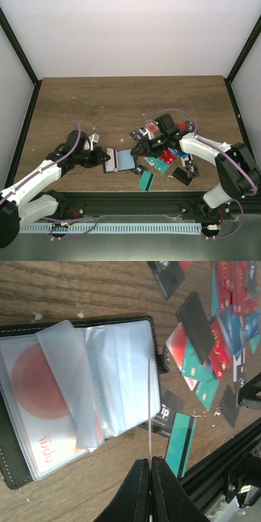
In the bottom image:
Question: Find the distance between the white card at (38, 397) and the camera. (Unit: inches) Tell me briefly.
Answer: About 5.5 inches.

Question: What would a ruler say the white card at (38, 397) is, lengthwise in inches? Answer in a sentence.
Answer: It's about 3.7 inches long.

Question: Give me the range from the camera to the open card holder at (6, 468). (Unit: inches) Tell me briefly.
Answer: About 5.4 inches from the camera.

